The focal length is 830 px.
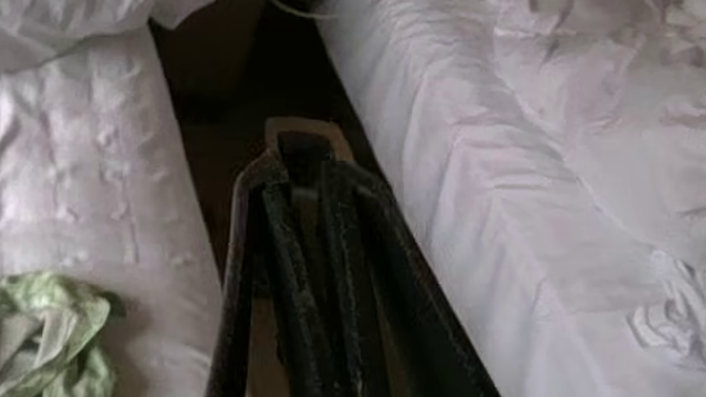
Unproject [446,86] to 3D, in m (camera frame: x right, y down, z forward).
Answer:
(0.146, -0.184, 1.398)

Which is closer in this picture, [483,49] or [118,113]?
[118,113]

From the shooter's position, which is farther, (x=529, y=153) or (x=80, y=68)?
(x=529, y=153)

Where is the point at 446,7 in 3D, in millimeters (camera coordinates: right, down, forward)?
(160, -345, 1529)

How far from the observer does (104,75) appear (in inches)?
42.75

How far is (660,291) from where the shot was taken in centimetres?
113.1

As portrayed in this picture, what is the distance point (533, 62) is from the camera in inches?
53.44

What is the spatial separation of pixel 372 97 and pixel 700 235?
0.678 m

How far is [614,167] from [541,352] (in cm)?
27.5

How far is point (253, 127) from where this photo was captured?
6.490 feet

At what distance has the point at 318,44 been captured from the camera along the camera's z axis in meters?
1.878

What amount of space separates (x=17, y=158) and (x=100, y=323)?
0.930 ft

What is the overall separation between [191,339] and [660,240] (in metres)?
0.662

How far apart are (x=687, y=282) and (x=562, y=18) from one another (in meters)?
0.496

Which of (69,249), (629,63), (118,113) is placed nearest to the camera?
(69,249)

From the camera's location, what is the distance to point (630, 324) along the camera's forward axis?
1100 millimetres

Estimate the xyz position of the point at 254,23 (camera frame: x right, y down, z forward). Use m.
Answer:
(-0.226, -0.389, 1.836)

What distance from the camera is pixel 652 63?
48.11 inches

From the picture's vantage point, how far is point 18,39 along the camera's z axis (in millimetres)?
985

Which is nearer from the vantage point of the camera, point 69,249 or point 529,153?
point 69,249

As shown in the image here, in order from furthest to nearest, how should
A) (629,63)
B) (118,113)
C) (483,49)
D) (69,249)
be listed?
(483,49), (629,63), (118,113), (69,249)

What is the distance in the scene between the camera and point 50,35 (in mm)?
1017

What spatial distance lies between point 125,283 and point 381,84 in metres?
0.823
